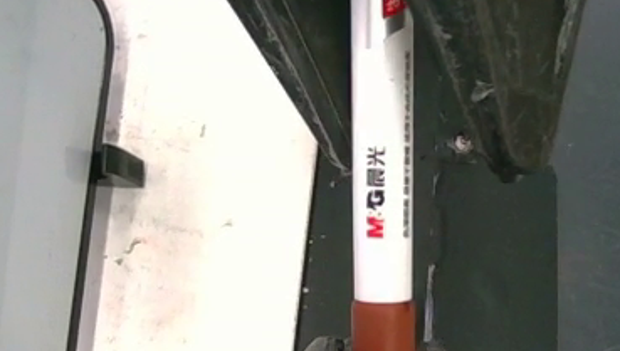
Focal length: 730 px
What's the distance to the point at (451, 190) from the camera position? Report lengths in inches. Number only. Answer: 15.0
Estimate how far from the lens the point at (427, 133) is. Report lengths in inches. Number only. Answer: 15.5
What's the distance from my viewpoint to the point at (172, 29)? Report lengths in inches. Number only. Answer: 15.5
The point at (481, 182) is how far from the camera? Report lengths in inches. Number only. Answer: 15.2
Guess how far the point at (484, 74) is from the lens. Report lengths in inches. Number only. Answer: 3.9
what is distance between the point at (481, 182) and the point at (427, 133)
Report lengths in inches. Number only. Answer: 1.5
